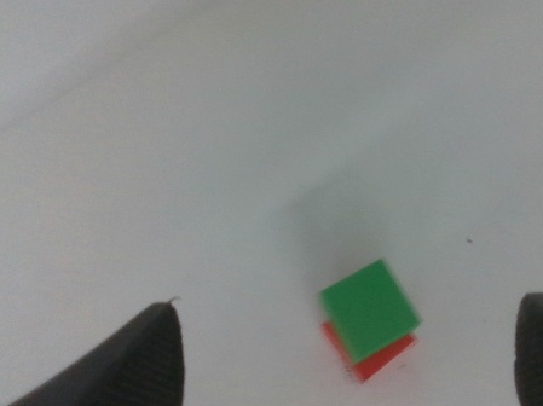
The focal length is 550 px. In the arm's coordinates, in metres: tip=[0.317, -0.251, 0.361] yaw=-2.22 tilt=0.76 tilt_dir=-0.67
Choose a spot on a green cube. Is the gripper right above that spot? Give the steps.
Green cube: pixel (369, 308)
Going straight down, the gripper lands at: (339, 395)
Gap right in the image ≈ 0.020 m
Gap up in the image ≈ 0.048 m
Image right, in the arm's axes = (cos(yaw), sin(yaw)) = (cos(-2.22), sin(-2.22)) = (-0.605, -0.797)
Image up, in the arm's axes = (-sin(yaw), cos(yaw)) = (0.797, -0.605)
Move = gap right × image right + gap up × image up = 0.020 × (-0.605, -0.797) + 0.048 × (0.797, -0.605) = (0.026, -0.045) m
Target = tip + move = (0.317, -0.251) + (0.026, -0.045) = (0.343, -0.296) m
Distance to move = √(0.026² + (-0.045)²) = 0.052 m
Lined up (within 0.02 m)? 0.052 ≥ 0.02, so no
